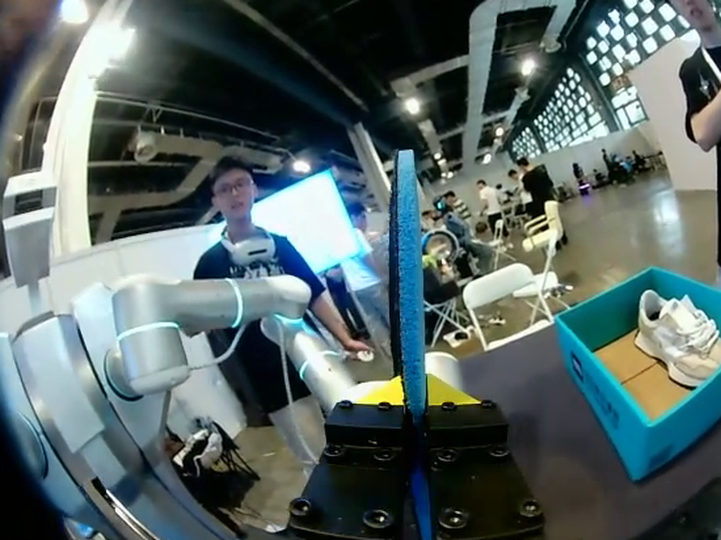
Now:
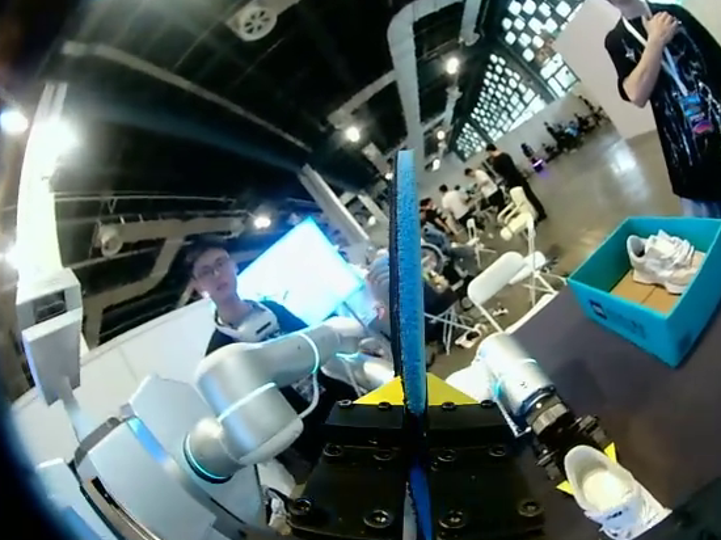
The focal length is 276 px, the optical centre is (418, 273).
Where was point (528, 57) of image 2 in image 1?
[604, 81]
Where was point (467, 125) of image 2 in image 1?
[527, 129]
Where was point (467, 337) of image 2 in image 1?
[455, 336]
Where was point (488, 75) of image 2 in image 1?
[560, 87]
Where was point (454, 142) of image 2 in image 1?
[510, 142]
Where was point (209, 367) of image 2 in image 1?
[120, 288]
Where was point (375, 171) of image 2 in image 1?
[426, 147]
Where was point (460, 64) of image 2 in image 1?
[536, 69]
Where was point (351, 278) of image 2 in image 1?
[353, 243]
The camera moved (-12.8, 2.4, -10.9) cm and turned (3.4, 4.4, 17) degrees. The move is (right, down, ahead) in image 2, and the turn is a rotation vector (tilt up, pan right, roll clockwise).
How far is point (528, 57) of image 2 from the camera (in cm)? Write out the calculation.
Same point in image 1: (604, 81)
Lens distortion: too large to triangulate
Depth by eye: about 472.6 cm
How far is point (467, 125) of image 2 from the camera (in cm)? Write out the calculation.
Same point in image 1: (527, 129)
Lens distortion: too large to triangulate
Depth by eye: about 670.2 cm
